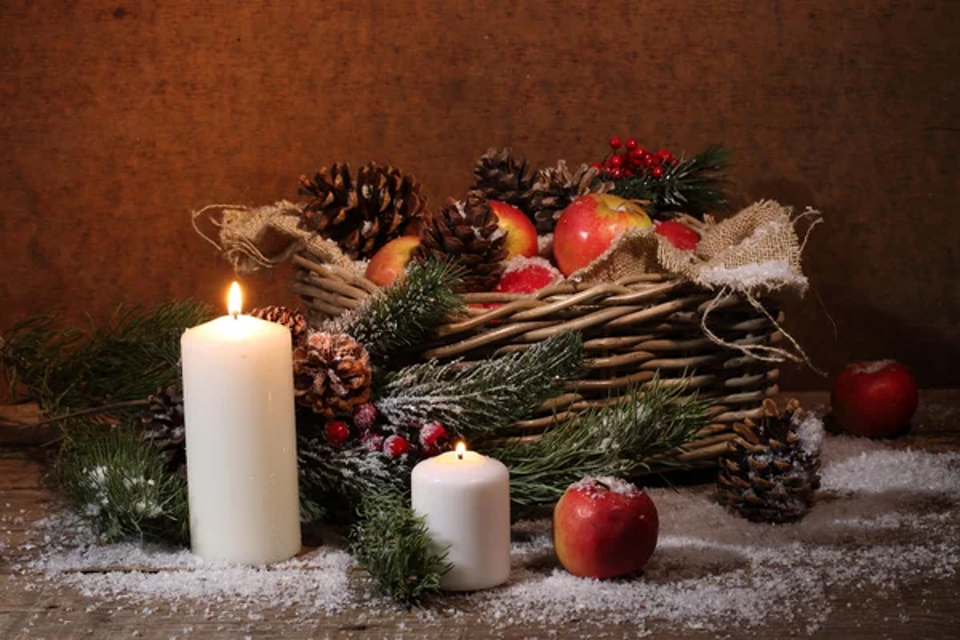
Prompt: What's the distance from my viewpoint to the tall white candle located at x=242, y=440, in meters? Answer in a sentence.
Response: The camera is 1.20 m from the tall white candle located at x=242, y=440.

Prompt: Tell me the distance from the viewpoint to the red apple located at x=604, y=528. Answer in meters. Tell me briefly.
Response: Close to 1.18 m.

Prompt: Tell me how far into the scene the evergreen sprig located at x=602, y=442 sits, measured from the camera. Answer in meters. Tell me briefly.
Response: 1.29 m, roughly.

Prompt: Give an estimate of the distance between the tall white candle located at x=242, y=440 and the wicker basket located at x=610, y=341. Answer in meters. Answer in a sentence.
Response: The distance is about 0.27 m.

